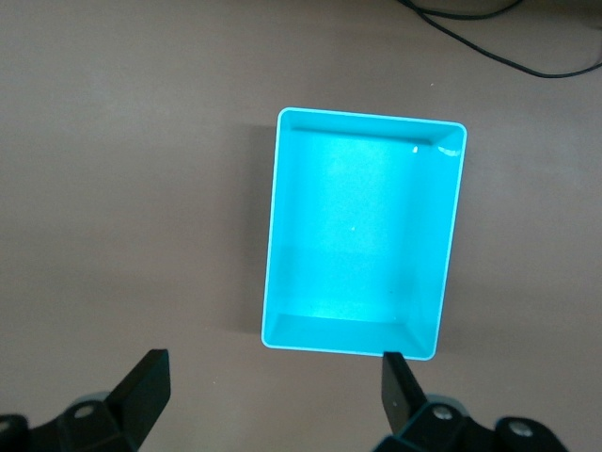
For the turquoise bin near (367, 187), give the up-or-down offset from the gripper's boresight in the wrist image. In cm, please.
Up: 7.4 cm.

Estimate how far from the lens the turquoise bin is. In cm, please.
About 56.7 cm.

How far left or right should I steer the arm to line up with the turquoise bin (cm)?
Right: 11.4 cm.

